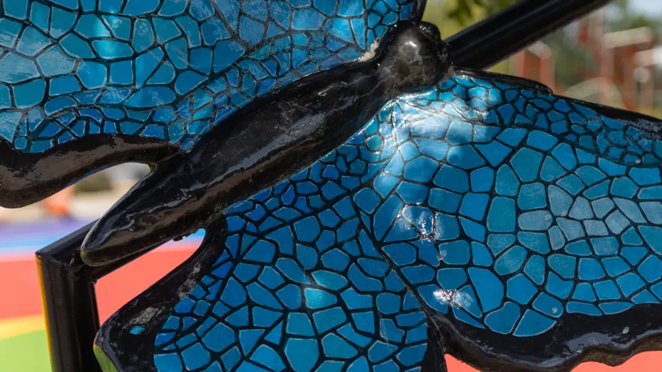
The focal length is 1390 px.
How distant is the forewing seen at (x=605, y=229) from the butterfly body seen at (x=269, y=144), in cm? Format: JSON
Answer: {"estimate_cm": 33}
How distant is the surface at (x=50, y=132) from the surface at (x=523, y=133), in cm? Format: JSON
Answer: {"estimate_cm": 46}
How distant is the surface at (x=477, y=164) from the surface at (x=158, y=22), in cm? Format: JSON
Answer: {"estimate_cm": 34}
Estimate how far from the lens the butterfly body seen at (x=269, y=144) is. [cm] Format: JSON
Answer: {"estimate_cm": 133}
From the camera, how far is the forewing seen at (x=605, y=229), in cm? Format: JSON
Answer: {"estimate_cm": 134}
